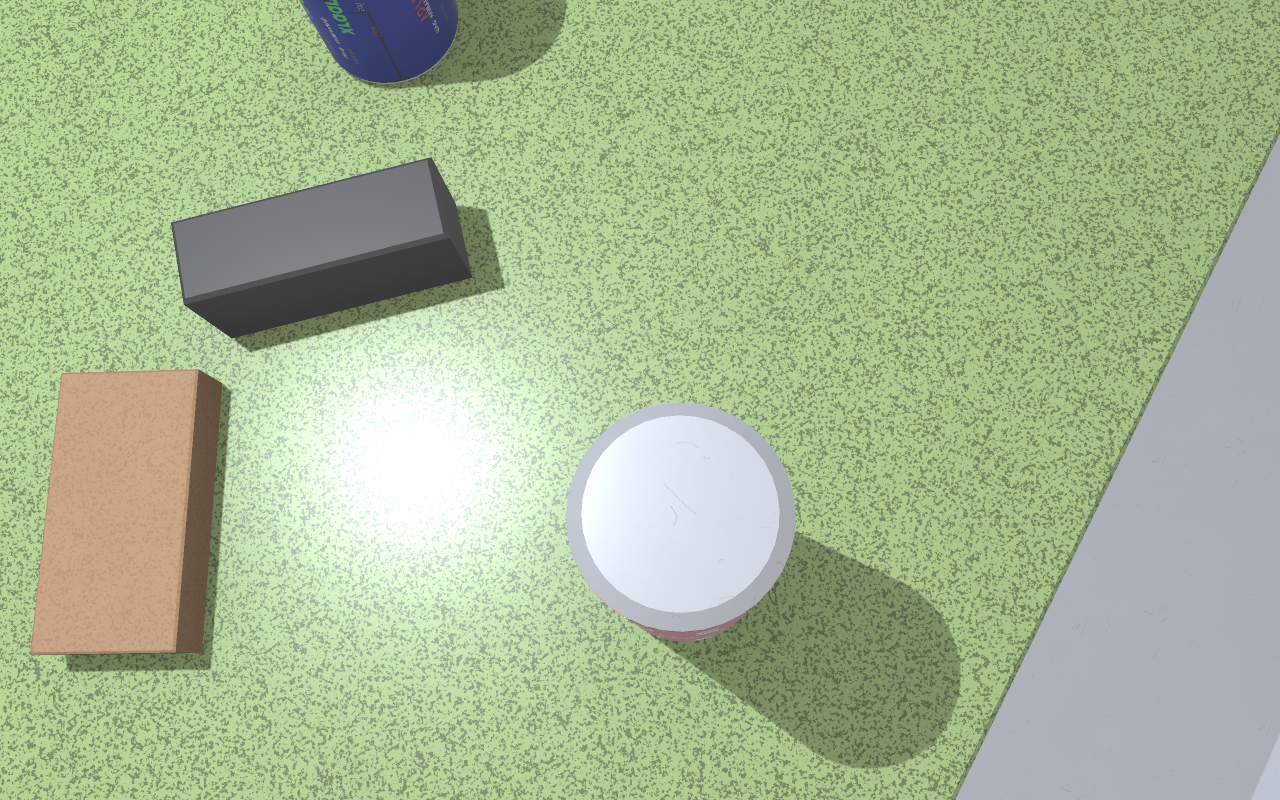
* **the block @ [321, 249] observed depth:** 36.7 cm
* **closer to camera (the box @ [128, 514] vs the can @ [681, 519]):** The can
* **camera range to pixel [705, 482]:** 25.0 cm
